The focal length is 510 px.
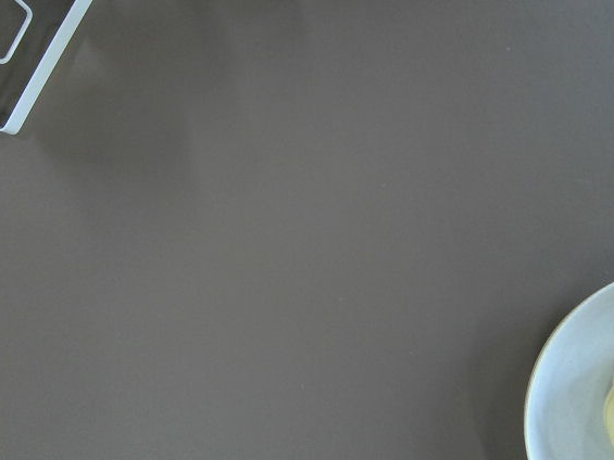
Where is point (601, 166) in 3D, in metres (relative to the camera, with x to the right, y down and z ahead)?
(0.191, -0.041, 0.328)

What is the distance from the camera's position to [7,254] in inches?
14.25

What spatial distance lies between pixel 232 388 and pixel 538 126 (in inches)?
10.64

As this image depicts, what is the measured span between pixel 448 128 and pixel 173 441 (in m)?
0.284

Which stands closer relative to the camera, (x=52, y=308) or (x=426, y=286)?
(x=426, y=286)

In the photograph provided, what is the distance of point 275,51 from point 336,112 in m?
0.060

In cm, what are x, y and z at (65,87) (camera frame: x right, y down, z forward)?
(-17.2, -10.2, 36.0)

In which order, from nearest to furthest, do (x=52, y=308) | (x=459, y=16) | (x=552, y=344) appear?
1. (x=552, y=344)
2. (x=459, y=16)
3. (x=52, y=308)

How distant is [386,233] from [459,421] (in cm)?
13.3

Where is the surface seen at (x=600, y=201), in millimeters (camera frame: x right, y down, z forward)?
(191, -19, 328)

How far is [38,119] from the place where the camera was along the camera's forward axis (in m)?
0.361

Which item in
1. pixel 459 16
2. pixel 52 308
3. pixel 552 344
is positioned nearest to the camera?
pixel 552 344

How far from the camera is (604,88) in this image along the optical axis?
1.078 feet

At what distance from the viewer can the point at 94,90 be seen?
35.8 cm

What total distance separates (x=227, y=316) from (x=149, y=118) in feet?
0.488

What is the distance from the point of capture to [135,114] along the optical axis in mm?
355

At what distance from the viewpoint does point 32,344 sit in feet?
1.180

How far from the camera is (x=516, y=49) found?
333 mm

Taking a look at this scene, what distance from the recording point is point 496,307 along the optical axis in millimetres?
333

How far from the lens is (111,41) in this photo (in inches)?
14.06

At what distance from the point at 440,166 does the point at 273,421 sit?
0.676ft

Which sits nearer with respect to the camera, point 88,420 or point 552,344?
point 552,344

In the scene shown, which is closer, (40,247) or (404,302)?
(404,302)
